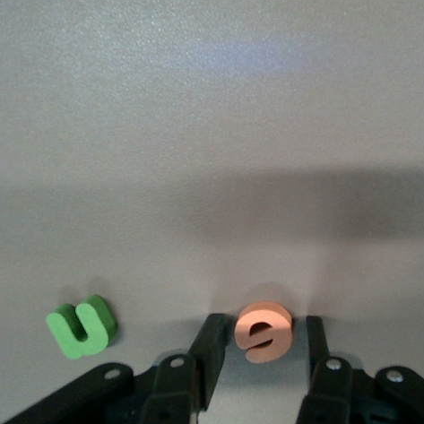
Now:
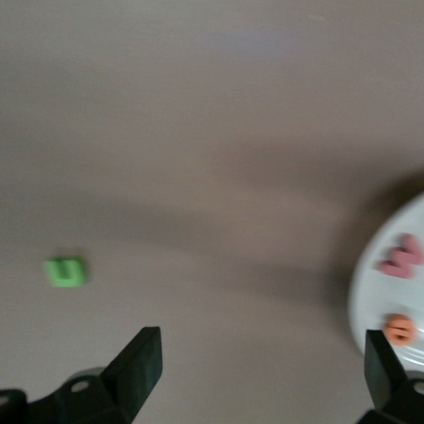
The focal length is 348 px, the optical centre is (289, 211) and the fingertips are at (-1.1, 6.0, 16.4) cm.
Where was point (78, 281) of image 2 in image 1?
[99, 341]
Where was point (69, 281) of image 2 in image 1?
[86, 343]
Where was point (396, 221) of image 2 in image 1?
out of view
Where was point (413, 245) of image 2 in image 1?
out of view
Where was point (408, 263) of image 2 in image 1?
out of view
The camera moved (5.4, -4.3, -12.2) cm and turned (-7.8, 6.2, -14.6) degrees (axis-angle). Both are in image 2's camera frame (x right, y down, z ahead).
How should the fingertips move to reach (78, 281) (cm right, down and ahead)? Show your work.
Match in image 1: (99, 341)
Lens distortion: small
Corrected for the turn = (99, 341) rotated by (7.8, -6.2, 14.6) degrees = (32, 239)
Parallax in x = 32 − 78 = -46 px
Pixels from centre = 32 − 289 = -257 px
Depth = (focal length × move right − pixels from centre × move ahead) / parallax = (348 × 5.4 − (-257) × (-12.2)) / (-46) = (1879.2 − 3135.4) / (-46) = -1256.2 / (-46) = 27.3 cm
Right of the camera ≈ -16.7 cm
Down from the camera ≈ 5.6 cm
Offset = (right, down, depth) − fingertips = (-16.7, 5.6, 27.3) − (-1.1, 6.0, 16.4) = (-15.6, -0.4, 10.9) cm
Between the fingers? no
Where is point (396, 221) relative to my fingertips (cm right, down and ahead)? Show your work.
Match in image 1: out of view, so can't triangulate
Depth ≈ 23.7 cm
Right of the camera = (x − centre x) × depth / focal length = (396 − 289) × 23.7 / 348 = 7.3 cm
Down from the camera = (y − centre y) × depth / focal length = (221 − 211) × 23.7 / 348 = 0.7 cm
Offset = (right, down, depth) − fingertips = (7.3, 0.7, 23.7) − (-1.1, 6.0, 16.4) = (8.4, -5.3, 7.3) cm
Between the fingers? no
